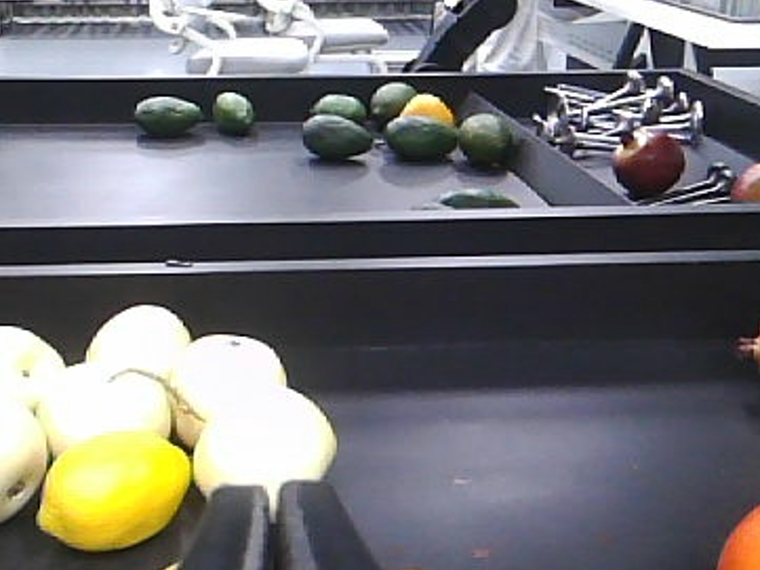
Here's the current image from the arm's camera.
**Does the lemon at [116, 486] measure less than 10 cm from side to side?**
Yes

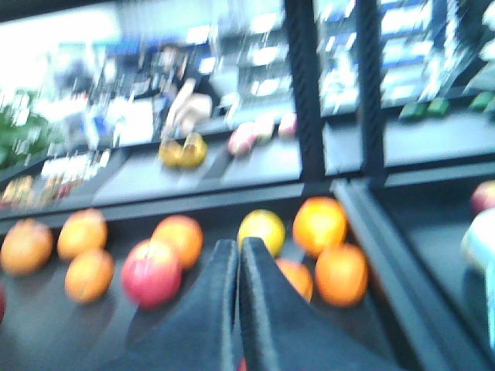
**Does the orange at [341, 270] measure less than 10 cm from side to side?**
Yes

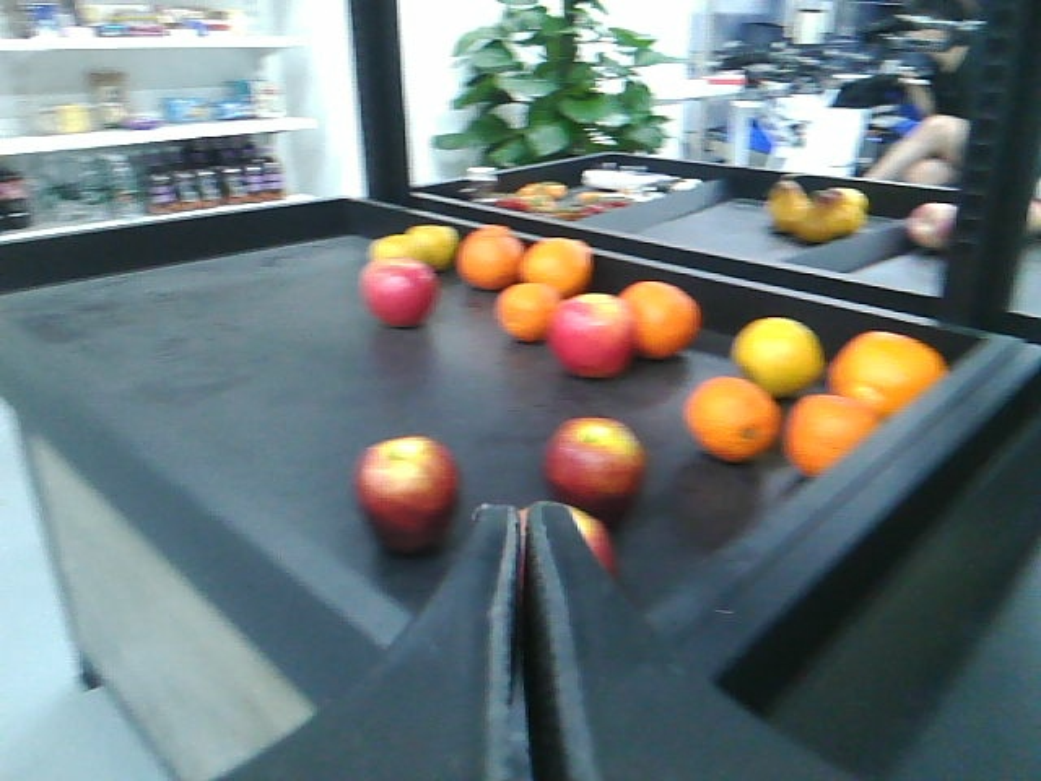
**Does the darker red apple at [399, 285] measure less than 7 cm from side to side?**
No

